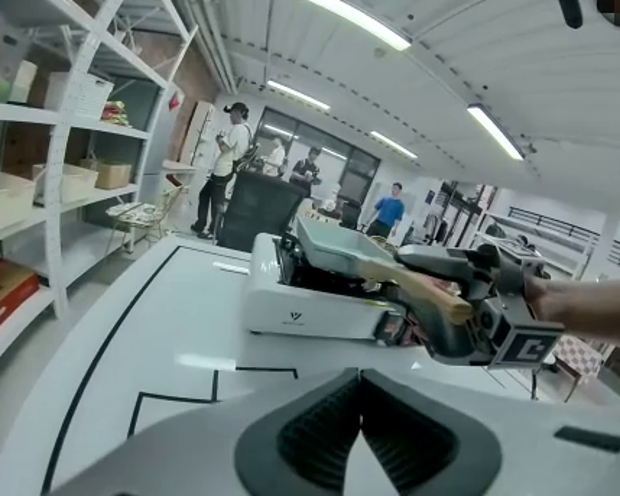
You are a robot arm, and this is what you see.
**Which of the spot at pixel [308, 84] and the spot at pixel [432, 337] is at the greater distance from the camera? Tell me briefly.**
Looks like the spot at pixel [308, 84].

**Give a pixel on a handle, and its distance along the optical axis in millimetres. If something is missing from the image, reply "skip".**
[412, 288], 215 millimeters

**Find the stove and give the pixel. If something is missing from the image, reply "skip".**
[311, 311]

